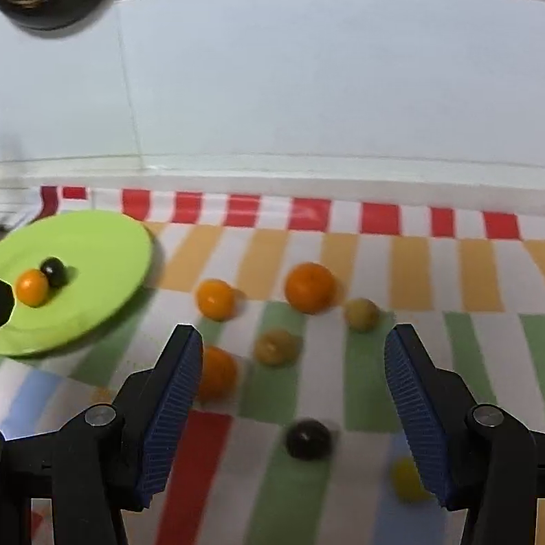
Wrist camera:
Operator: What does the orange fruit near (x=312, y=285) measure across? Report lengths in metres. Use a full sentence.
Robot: A gripper closing on the orange fruit near (x=312, y=285) needs an opening of about 0.040 meters.
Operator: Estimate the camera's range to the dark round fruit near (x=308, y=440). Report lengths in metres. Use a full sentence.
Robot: Relative to the camera, the dark round fruit near (x=308, y=440) sits at a depth of 0.219 meters.
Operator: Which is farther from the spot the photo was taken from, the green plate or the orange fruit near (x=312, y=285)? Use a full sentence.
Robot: From the camera's viewpoint, the farther of the green plate and the orange fruit near (x=312, y=285) is the green plate.
